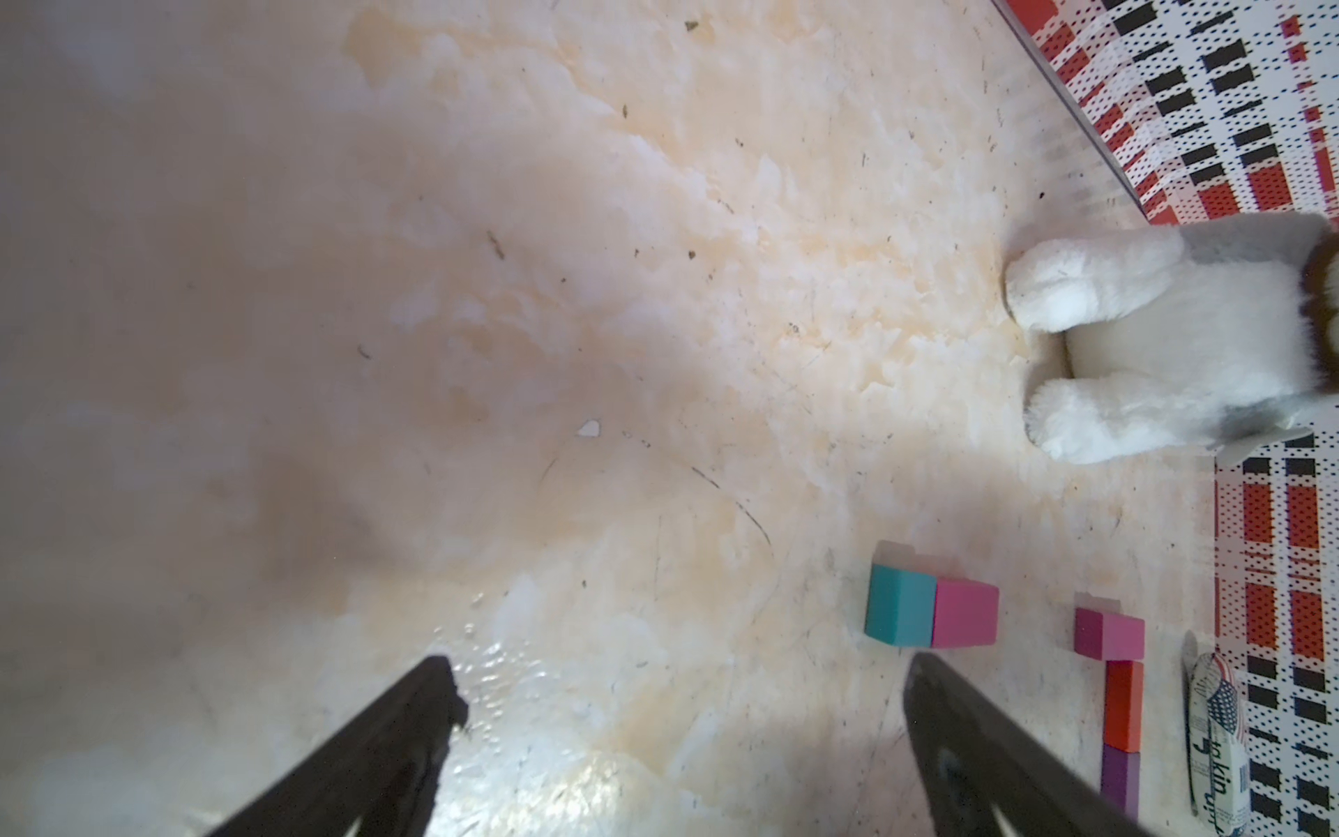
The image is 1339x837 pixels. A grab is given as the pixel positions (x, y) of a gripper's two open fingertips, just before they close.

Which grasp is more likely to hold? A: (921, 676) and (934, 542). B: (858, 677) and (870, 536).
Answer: A

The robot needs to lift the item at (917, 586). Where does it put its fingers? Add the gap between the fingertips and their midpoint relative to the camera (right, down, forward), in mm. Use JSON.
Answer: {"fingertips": [[923, 665], [934, 552]], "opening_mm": 51, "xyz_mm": [127, 90, 234]}

